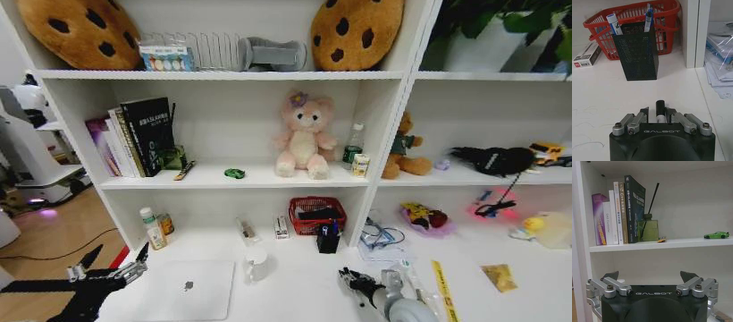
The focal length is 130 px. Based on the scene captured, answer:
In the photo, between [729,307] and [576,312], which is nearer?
[729,307]

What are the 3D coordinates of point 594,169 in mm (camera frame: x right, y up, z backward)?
(-247, 307, -544)

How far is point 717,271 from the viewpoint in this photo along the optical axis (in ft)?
2.284

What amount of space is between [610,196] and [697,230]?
1.464 feet

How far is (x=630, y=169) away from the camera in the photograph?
58.6 cm

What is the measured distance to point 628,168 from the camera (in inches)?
22.75

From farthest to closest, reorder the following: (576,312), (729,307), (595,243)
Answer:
(576,312) → (729,307) → (595,243)

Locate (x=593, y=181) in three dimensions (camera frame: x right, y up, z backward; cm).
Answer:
(-24.5, 24.8, -52.7)

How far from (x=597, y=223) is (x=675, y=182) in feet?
1.395

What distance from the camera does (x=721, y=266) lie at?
0.693 m

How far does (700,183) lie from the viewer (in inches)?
26.00

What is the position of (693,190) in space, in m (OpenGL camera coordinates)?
(0.199, 0.251, -0.664)

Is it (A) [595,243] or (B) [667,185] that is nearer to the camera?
(A) [595,243]

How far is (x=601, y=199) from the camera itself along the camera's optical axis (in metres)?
0.510

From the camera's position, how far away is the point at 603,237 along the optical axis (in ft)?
1.710

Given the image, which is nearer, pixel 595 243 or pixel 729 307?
pixel 595 243

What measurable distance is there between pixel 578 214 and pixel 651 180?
439 millimetres

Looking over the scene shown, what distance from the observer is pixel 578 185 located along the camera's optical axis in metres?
0.449

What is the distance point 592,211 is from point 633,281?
0.423 m

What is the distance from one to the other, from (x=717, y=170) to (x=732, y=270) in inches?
19.42

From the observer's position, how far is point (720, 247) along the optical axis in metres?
0.684

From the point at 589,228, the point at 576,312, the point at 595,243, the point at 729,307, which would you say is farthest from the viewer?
the point at 576,312

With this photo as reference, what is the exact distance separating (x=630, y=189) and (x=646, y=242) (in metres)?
0.212
